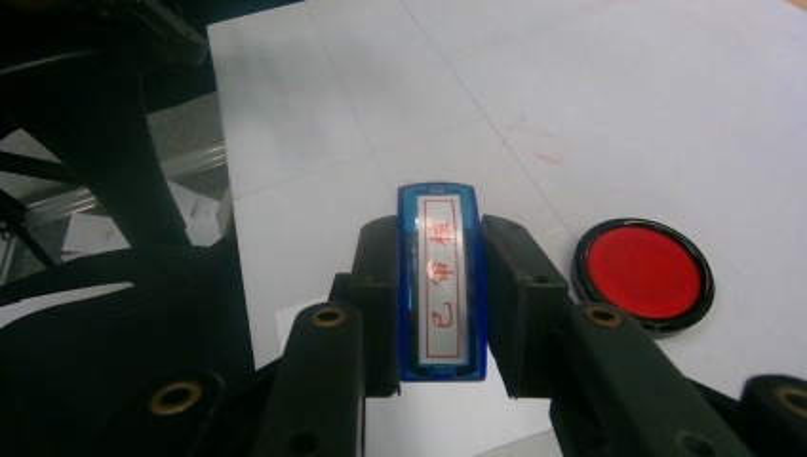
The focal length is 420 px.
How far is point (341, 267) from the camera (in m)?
0.26
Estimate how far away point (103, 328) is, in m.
0.25
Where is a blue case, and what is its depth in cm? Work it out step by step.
Pixel: (440, 290)
Edges: (441, 183), (444, 379)
Apparent size = √((444 - 441)² + (379 - 183)²) = 196 px
Real size ≈ 4.5 cm
Distance = focal length × real size / apparent size = 420 × 4.5 / 196 = 9.6 cm
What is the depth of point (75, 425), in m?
0.21
